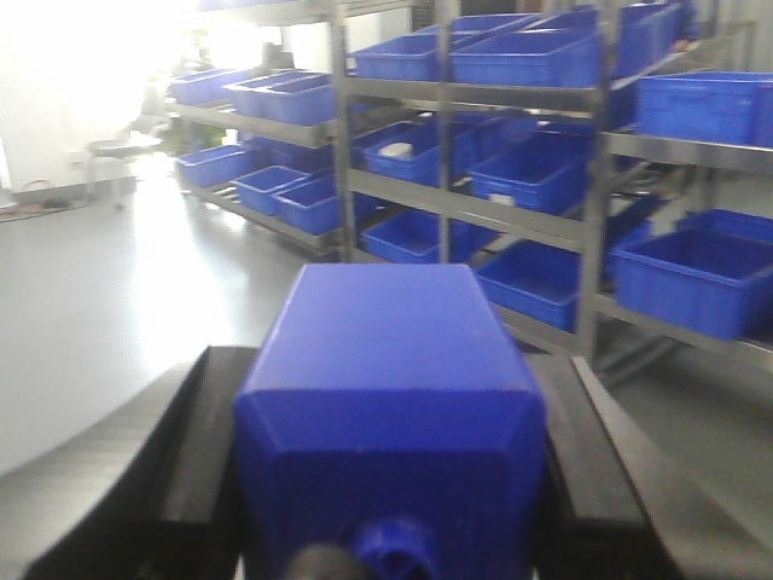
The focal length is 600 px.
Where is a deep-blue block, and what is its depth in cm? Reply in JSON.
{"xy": [390, 405], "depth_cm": 7.8}
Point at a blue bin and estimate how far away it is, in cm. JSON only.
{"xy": [704, 280], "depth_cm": 154.5}
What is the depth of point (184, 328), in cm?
268.4
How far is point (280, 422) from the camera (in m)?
0.08
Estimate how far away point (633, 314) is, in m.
1.74
